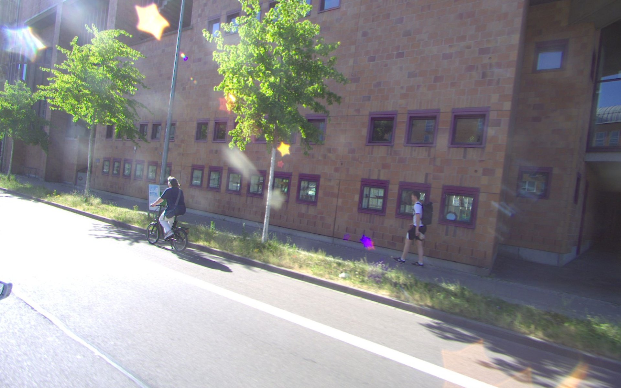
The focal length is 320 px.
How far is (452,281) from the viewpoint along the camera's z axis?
22.4 ft

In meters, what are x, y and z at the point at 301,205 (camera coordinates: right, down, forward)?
(-0.36, 0.10, 11.08)

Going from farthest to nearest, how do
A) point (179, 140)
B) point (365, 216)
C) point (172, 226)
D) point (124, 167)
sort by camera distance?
point (124, 167) → point (179, 140) → point (365, 216) → point (172, 226)

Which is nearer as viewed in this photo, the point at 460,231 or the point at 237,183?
the point at 460,231

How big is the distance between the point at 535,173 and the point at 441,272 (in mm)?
5582

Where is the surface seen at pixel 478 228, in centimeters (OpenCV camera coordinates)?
(422, 63, 810)

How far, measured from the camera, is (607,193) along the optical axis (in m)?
17.7

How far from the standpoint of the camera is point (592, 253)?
530 inches

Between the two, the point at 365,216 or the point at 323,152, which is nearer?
the point at 365,216

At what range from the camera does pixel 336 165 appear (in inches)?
410

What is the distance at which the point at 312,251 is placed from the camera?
876 cm

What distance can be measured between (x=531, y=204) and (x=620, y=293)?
11.8 ft

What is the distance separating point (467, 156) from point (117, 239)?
9158mm

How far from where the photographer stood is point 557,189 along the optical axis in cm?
1012

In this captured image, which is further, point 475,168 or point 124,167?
point 124,167

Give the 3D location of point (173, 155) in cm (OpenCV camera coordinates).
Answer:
(-659, -217, 1522)

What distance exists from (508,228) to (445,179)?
13.4ft

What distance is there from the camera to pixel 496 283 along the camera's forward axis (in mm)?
7465

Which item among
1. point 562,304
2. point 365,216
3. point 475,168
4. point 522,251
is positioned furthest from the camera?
point 522,251

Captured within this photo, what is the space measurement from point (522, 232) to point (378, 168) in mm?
5439

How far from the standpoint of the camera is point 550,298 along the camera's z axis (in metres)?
6.62

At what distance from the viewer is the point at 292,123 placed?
751 cm

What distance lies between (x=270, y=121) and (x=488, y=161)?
553 cm
